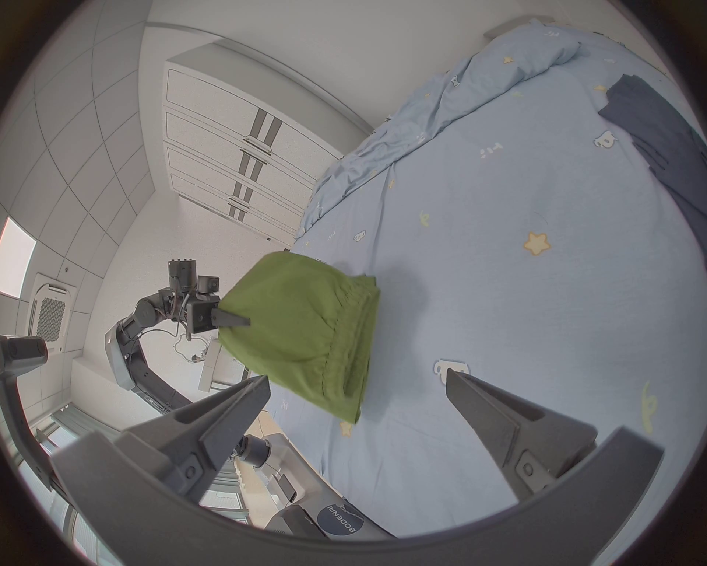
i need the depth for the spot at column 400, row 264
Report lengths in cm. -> 38.0 cm.
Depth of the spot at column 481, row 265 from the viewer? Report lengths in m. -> 0.243 m.
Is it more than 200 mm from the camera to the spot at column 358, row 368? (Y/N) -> Y.
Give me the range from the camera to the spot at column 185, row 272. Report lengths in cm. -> 29.2 cm.
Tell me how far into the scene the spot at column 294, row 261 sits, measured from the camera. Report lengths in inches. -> 12.7 in.
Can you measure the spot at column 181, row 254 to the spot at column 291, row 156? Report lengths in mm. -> 2562 mm.
